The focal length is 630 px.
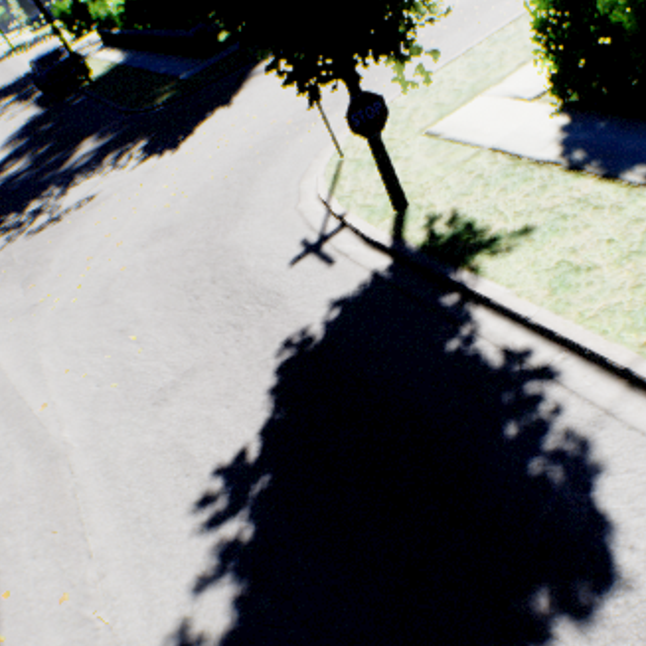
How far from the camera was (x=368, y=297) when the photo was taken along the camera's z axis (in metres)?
7.24

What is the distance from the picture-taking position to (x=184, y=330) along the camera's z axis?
8470mm

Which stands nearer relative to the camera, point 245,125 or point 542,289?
point 542,289

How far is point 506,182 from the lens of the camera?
761cm

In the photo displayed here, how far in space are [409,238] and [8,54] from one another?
70631 mm

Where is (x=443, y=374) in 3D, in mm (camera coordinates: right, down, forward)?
(1134, 477, 5749)

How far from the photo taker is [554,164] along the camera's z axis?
747 cm

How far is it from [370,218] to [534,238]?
2515 mm

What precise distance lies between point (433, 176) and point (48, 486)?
6.02 metres

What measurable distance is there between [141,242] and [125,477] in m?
5.88

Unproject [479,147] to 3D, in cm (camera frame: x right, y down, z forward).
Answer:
(218, -241, 865)

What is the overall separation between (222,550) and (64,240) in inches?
393

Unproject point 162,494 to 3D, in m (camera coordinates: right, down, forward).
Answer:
(-1.51, 1.66, 6.17)

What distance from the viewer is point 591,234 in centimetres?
616

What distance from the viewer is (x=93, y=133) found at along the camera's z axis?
20.6m

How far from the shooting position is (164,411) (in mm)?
7243

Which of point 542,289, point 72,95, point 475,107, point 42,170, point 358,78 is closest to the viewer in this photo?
point 542,289

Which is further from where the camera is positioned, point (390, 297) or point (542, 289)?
point (390, 297)

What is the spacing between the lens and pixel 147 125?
1828cm

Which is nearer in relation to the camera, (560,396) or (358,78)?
(560,396)

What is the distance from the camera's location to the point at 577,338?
17.0ft

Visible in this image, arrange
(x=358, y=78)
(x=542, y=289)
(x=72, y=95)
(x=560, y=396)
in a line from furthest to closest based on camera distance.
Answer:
(x=72, y=95), (x=358, y=78), (x=542, y=289), (x=560, y=396)

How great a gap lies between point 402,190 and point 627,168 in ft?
8.83
